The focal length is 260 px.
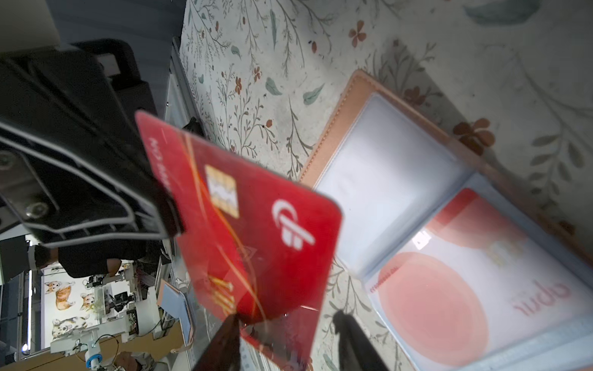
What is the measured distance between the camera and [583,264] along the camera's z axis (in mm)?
95

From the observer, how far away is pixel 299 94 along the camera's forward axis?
0.705 feet

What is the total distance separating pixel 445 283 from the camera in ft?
0.407

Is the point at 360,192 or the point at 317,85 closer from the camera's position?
the point at 360,192

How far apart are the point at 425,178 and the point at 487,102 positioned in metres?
0.039

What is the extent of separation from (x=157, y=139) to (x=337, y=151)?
4.08 inches

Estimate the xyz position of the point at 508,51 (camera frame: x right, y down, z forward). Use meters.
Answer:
(0.087, -0.051, 0.106)

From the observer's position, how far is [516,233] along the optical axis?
4.15 inches

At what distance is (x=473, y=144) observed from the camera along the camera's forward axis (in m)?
0.120

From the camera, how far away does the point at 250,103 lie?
0.284m

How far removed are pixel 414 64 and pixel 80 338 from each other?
1.155 metres

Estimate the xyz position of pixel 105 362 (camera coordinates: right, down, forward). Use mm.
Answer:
(-579, 500, 766)

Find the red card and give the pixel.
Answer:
(255, 229)

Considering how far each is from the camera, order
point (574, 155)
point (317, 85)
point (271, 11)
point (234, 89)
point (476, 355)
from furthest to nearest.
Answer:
point (234, 89)
point (271, 11)
point (317, 85)
point (476, 355)
point (574, 155)

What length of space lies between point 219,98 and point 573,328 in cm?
37.0

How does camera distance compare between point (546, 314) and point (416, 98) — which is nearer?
point (546, 314)

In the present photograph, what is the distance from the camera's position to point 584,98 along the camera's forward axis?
3.60 inches

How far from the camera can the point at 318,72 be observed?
0.195 meters
